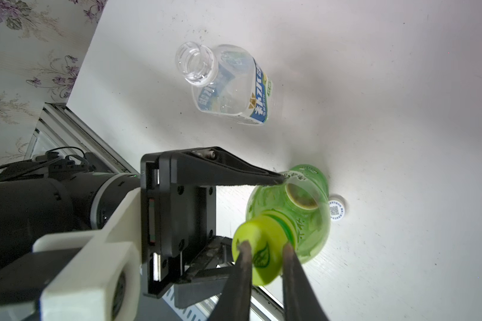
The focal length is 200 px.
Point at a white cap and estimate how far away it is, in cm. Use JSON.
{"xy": [335, 210], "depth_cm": 29.3}
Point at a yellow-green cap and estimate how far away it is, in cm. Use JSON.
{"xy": [259, 251], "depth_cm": 9.6}
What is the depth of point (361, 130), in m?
0.293
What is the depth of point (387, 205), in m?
0.279
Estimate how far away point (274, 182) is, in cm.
15.2
